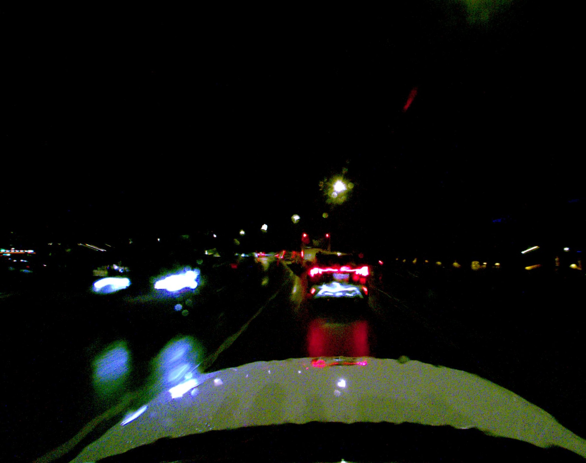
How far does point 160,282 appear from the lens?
705 centimetres

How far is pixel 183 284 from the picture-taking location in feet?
23.5

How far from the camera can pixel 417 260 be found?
1561 centimetres

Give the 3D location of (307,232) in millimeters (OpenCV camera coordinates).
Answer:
(1211, 114, 23222)

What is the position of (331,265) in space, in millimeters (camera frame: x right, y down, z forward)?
(986, 856, 7076)

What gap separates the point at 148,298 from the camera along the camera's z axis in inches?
276

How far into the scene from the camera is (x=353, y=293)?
6.86 m

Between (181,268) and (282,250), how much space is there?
50.1 m

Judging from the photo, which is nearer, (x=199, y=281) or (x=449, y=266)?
(x=199, y=281)

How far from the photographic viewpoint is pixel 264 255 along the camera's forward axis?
249ft

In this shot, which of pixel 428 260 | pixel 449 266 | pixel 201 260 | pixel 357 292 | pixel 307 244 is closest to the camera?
pixel 357 292

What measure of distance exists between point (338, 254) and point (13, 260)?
9683 millimetres

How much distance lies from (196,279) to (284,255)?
1988 inches

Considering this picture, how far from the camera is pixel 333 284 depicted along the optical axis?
6990mm

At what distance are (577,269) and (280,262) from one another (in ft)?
173

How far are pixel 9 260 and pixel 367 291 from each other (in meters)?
10.6

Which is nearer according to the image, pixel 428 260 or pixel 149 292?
pixel 149 292

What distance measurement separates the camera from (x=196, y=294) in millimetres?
7245

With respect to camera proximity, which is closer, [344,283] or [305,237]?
[344,283]

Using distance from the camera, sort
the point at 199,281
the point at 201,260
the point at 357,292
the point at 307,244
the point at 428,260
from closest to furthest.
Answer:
the point at 357,292, the point at 199,281, the point at 201,260, the point at 428,260, the point at 307,244

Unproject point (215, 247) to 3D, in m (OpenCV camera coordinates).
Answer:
(-2.50, 0.52, 9.71)

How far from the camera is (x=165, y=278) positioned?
23.2 ft

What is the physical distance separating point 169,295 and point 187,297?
386mm
